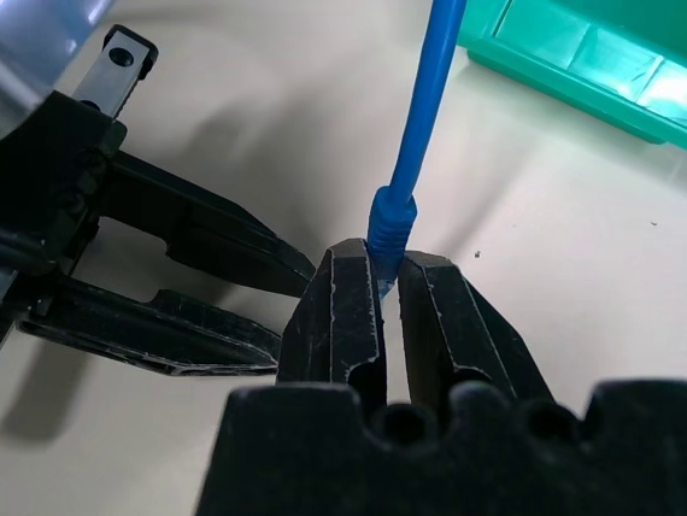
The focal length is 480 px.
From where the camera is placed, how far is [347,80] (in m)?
0.186

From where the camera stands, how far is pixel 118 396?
137 mm

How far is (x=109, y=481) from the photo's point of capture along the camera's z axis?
0.428 ft

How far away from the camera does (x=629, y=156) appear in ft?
0.655

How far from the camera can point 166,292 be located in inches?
4.79

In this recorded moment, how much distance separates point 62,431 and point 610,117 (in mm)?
226

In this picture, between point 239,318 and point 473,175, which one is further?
point 473,175

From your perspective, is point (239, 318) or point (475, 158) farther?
point (475, 158)

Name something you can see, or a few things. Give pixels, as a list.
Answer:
- blue cable (426, 95)

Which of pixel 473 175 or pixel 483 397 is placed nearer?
pixel 483 397

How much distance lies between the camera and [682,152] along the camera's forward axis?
0.205 meters

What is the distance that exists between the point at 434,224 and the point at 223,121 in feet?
0.276

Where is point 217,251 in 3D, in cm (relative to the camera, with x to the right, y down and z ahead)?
(-3.7, -0.2, 14.0)

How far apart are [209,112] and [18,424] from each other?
112 mm

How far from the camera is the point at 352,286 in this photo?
0.091 meters

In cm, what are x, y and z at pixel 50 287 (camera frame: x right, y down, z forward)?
(-6.5, 0.7, 10.6)

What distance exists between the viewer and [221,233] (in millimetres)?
135

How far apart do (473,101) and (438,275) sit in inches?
5.01
